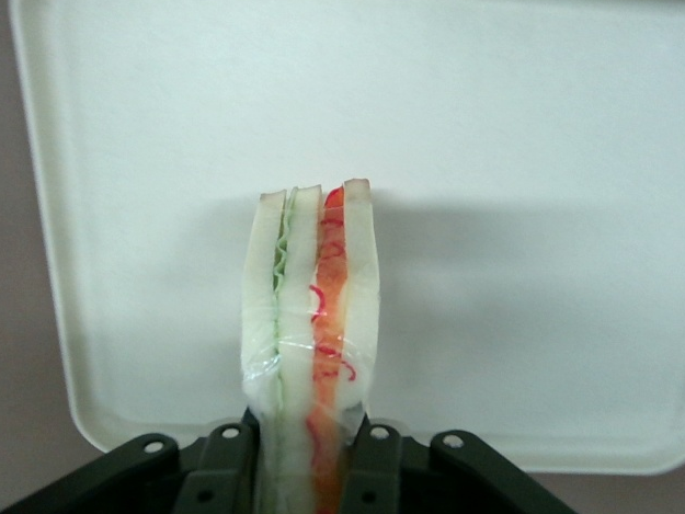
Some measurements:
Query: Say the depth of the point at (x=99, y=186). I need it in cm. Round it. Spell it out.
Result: twenty-one centimetres
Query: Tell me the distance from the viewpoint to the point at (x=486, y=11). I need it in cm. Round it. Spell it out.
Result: twenty centimetres
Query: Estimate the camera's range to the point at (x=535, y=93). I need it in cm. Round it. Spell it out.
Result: twenty-one centimetres
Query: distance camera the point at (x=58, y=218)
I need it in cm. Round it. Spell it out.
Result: twenty-two centimetres
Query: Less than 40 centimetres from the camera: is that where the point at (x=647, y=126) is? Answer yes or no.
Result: yes
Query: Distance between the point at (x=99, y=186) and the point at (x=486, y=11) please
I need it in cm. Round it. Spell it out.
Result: twenty centimetres
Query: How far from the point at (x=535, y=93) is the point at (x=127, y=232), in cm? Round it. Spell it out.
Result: twenty-two centimetres
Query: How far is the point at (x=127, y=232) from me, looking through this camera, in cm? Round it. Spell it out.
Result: twenty-two centimetres
